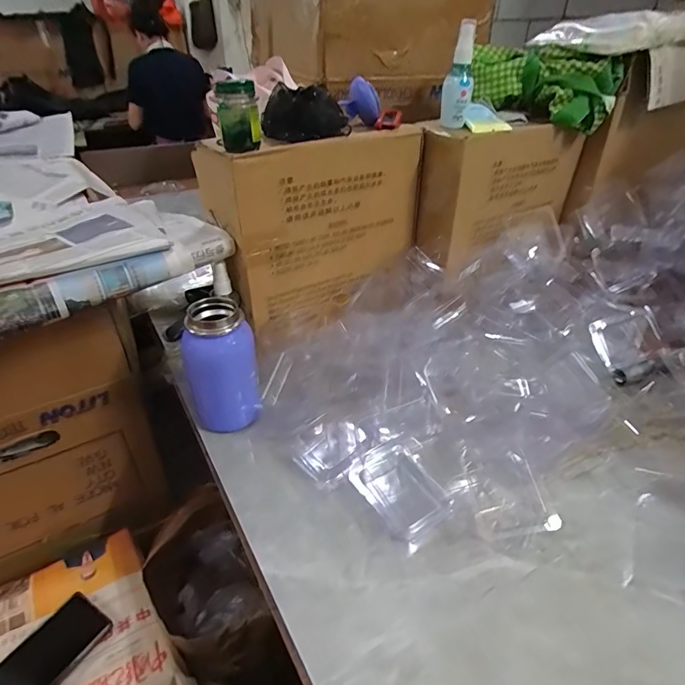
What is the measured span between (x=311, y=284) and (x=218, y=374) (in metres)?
0.199

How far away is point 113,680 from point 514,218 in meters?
0.847

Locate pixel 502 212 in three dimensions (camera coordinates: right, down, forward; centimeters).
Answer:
(25.0, -20.3, 68.9)

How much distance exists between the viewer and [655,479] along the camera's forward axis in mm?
460

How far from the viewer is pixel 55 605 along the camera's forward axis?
60.5cm

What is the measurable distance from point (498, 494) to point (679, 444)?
23.4 cm

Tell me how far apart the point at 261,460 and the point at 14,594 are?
1.472 ft

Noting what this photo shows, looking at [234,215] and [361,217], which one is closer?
[234,215]

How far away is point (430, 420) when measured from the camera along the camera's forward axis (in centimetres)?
49.9

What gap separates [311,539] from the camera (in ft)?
1.317

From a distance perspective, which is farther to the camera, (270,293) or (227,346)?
(270,293)

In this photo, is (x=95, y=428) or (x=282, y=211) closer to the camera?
(x=282, y=211)

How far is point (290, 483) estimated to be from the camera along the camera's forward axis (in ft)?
1.482

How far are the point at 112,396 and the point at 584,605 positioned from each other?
0.590 meters

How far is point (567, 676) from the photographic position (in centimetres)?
31.8

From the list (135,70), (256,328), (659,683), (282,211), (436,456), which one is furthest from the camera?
(135,70)

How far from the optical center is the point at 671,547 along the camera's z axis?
1.316 feet

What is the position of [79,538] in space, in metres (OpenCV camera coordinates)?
(-0.424, 0.316, 0.709)

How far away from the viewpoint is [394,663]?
0.324 meters

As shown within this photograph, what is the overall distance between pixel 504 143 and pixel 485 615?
0.566m

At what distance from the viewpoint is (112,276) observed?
18.52 inches

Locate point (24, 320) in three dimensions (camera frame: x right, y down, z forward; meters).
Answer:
(-0.306, -0.021, 0.423)

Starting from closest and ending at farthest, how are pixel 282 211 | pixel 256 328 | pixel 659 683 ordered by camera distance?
1. pixel 659 683
2. pixel 282 211
3. pixel 256 328
